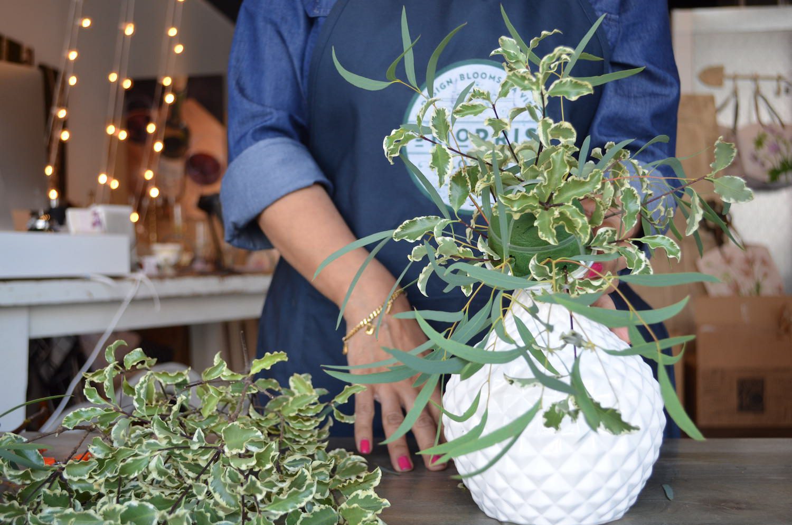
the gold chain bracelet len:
6.6 cm
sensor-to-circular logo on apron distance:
99.9 cm
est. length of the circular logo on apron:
13.4 cm
